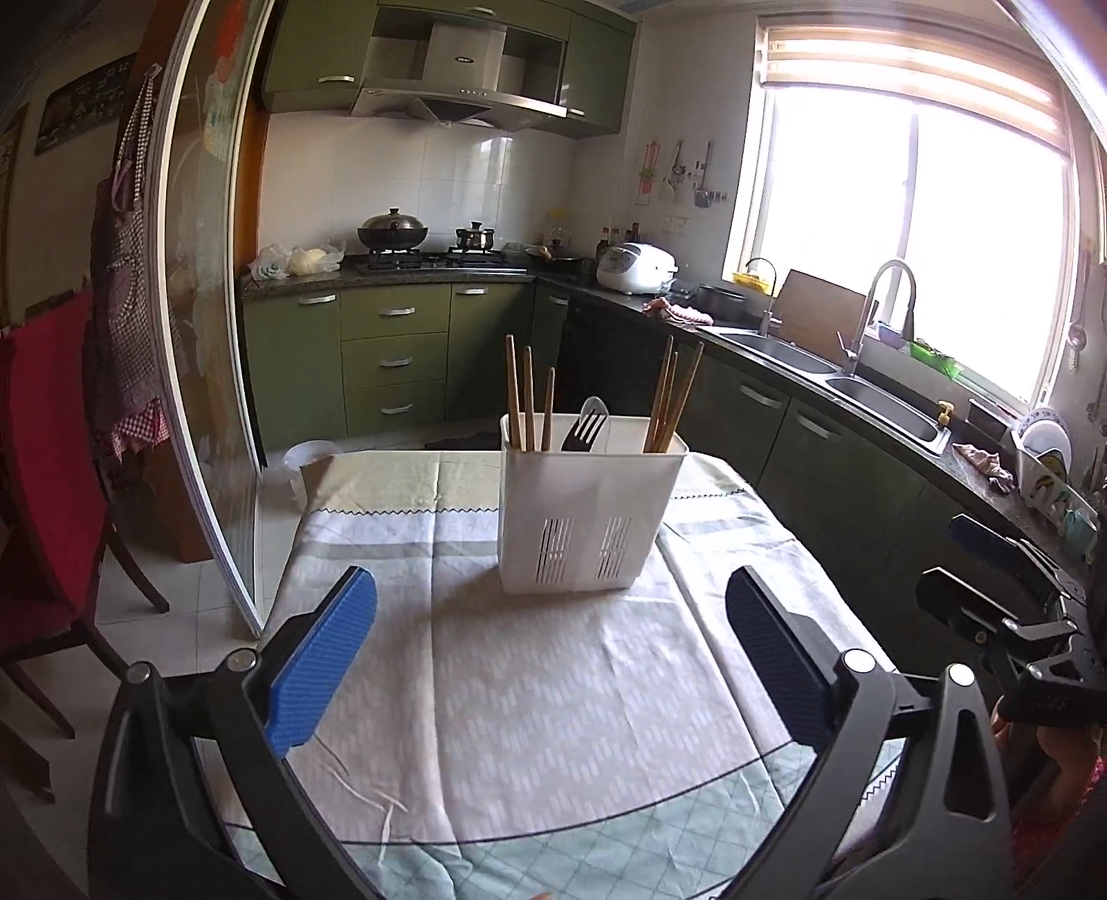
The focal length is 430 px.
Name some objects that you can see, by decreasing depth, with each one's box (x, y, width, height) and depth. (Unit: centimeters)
- small cooking pot: [455, 221, 40, 30], 182.5 cm
- white rice cooker: [596, 242, 82, 52], 154.2 cm
- small cooking pot: [358, 208, 70, 43], 152.9 cm
- stainless steel sink: [704, 327, 135, 48], 127.1 cm
- wooden cutting board: [773, 269, 93, 96], 126.1 cm
- silver faucet: [837, 258, 80, 119], 105.7 cm
- stainless steel sink: [824, 375, 125, 80], 100.1 cm
- black fork: [561, 397, 47, 56], 34.6 cm
- white plastic utensil holder: [497, 414, 191, 180], 33.6 cm

